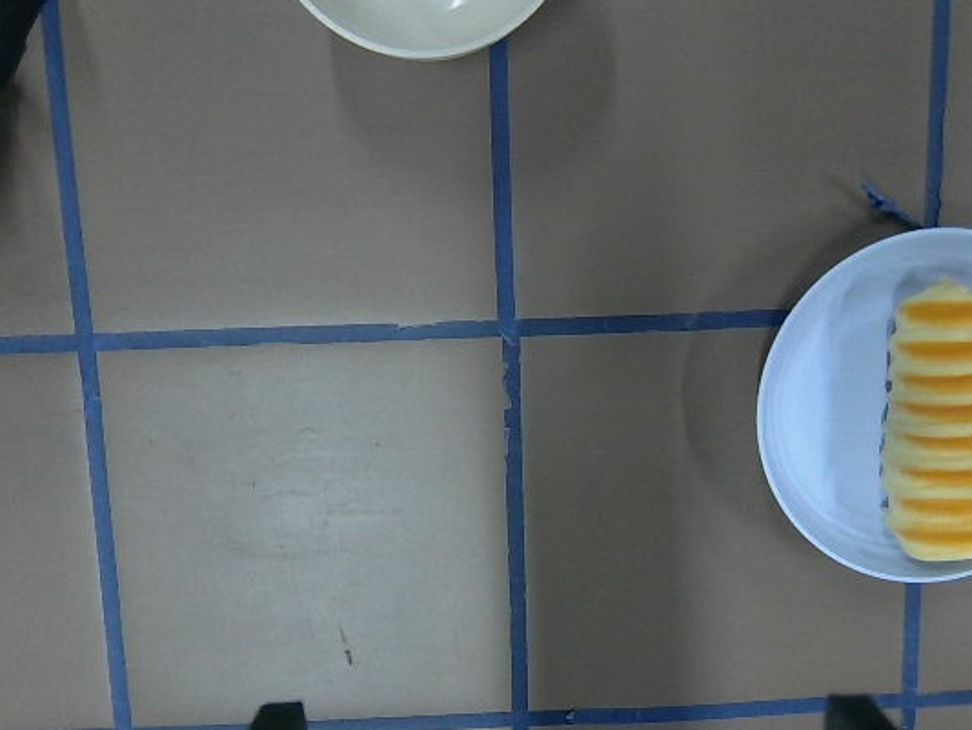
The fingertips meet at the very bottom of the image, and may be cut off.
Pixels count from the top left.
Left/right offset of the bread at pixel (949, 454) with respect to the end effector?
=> right 9.0 inches
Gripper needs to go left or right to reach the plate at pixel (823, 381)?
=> right
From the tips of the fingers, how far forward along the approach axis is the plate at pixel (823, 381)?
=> approx. 13.3 inches
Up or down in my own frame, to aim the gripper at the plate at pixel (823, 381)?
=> up
